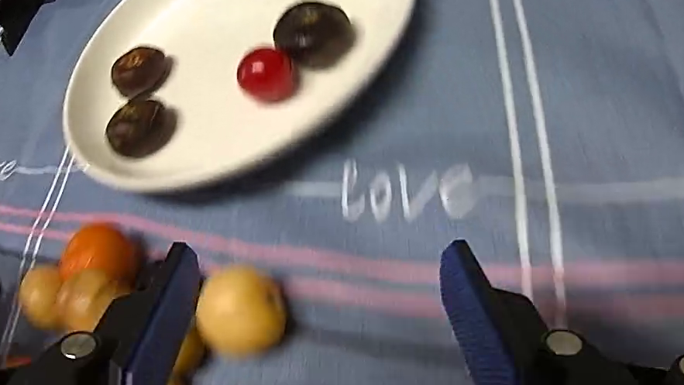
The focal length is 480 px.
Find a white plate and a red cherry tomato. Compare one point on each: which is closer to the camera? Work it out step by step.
White plate: at (214, 2), depth ≈ 36.4 cm
Red cherry tomato: at (266, 73), depth ≈ 25.6 cm
Depths: 25.6 < 36.4
Answer: red cherry tomato
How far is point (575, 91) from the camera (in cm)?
20.3
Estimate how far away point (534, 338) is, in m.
0.078
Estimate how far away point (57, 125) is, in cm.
35.4
